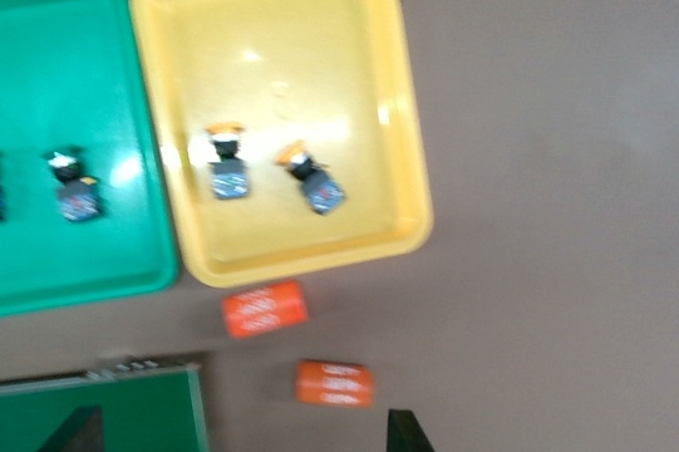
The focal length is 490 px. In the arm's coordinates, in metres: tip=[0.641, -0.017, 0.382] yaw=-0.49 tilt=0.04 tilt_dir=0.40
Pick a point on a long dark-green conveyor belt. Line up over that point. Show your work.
Long dark-green conveyor belt: pixel (147, 443)
Where the gripper would land: (259, 272)
Error right in the picture ≈ -0.116 m
Error up in the picture ≈ -0.169 m
Picture right, in the arm's axes = (cos(yaw), sin(yaw)) = (cos(-0.49), sin(-0.49)) = (0.882, -0.471)
Picture up, in the arm's axes = (-sin(yaw), cos(yaw)) = (0.471, 0.882)
Move = error right * picture right + error up * picture up = -0.116 * (0.882, -0.471) + (-0.169) * (0.471, 0.882) = (-0.182, -0.094) m
New position = tip + move = (0.641, -0.017) + (-0.182, -0.094) = (0.459, -0.111) m
Length of the move = sqrt((-0.182)^2 + (-0.094)^2) = 0.205 m
Lined up to begin with (within 0.02 m)? 0.205 >= 0.02, so no
